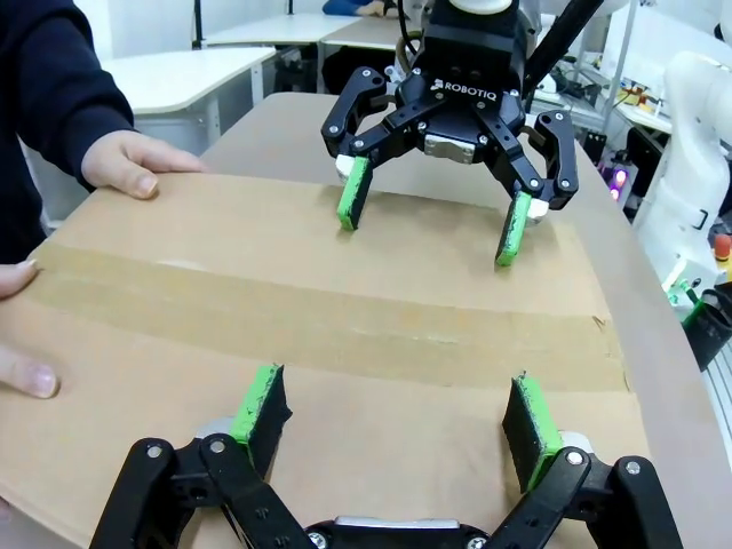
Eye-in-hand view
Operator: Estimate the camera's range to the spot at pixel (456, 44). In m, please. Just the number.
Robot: 0.201
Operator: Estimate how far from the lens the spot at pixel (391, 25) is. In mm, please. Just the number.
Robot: 1646
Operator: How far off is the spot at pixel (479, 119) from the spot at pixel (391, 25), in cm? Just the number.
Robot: 177.6
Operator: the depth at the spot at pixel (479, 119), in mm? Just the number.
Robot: 227
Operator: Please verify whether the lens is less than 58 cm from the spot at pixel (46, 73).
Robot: yes
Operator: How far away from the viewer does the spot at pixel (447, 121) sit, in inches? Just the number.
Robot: 9.2
